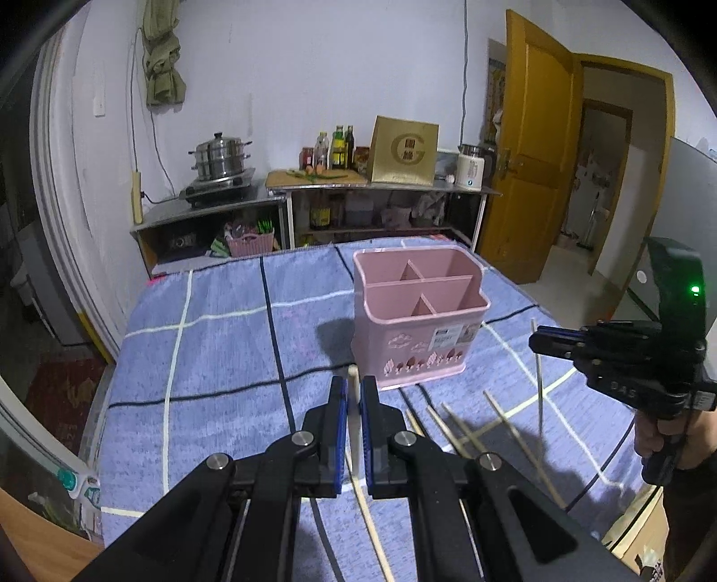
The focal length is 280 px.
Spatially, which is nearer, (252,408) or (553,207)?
(252,408)

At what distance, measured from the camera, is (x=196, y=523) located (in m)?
0.040

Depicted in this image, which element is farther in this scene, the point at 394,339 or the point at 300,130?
the point at 300,130

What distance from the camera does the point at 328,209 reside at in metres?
1.454

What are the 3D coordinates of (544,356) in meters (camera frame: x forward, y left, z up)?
(0.367, -0.308, -0.071)

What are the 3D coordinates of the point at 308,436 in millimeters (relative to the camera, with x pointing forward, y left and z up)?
(79, 15, -39)

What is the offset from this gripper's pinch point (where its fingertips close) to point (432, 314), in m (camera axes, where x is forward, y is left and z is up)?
(0.163, -0.085, 0.034)

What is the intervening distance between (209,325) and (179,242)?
39.80 inches

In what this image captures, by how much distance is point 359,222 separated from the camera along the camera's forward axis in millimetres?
1541

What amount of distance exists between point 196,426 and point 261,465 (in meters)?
0.273

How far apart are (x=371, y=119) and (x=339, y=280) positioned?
131.5 centimetres

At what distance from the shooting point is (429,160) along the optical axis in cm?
109.6

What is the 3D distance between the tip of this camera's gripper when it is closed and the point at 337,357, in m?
0.237

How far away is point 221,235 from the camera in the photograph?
46.12 inches

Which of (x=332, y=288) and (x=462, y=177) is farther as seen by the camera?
(x=462, y=177)

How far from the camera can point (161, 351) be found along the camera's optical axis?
350 millimetres

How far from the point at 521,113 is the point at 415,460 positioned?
1.775 meters

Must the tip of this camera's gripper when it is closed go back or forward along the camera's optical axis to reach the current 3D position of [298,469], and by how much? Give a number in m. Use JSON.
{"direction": "back", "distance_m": 0.061}

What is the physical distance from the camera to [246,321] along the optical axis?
1.357ft

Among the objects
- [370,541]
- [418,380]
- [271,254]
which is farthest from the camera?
[271,254]

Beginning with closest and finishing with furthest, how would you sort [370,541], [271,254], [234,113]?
[370,541], [271,254], [234,113]

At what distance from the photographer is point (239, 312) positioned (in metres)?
0.429

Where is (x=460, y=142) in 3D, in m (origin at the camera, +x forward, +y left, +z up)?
(1.457, -0.688, 1.124)

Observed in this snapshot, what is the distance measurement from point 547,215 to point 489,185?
0.711 meters

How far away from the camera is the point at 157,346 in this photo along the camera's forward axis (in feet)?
1.172

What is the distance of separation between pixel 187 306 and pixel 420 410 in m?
0.420

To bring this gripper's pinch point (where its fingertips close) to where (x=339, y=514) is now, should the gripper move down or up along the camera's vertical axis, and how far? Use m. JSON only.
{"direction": "down", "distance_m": 0.156}
